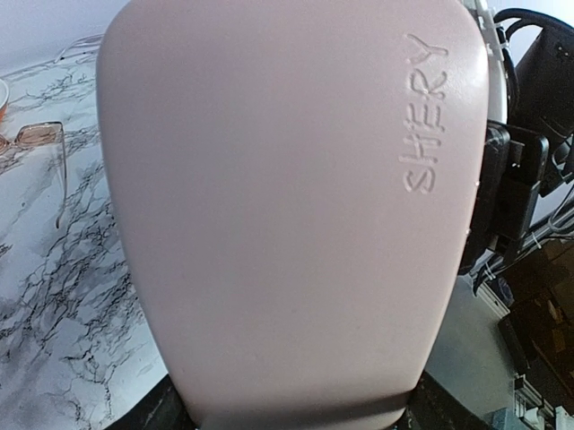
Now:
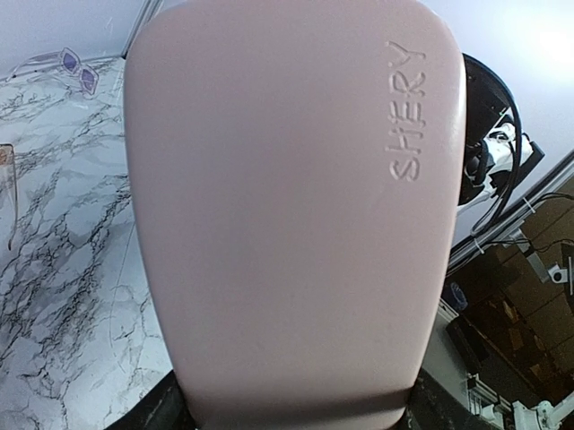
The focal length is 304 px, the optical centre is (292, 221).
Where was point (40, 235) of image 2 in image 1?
[90, 213]
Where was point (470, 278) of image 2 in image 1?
[519, 274]
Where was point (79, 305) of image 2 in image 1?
[129, 287]
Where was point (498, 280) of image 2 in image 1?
[545, 278]
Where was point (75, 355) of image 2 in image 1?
[123, 338]
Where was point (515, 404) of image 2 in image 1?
[558, 409]
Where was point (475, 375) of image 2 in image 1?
[522, 376]
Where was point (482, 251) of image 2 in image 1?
[539, 245]
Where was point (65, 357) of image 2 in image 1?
[113, 340]
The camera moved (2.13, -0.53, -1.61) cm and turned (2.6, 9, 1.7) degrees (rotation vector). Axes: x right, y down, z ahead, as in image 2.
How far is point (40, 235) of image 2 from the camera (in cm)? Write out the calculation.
In image 1: (90, 213)
Lens distortion: too large to triangulate
Depth ≈ 27.5 cm
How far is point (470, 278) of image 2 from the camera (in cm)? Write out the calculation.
In image 1: (519, 274)
Lens distortion: too large to triangulate
Depth ≈ 274.3 cm
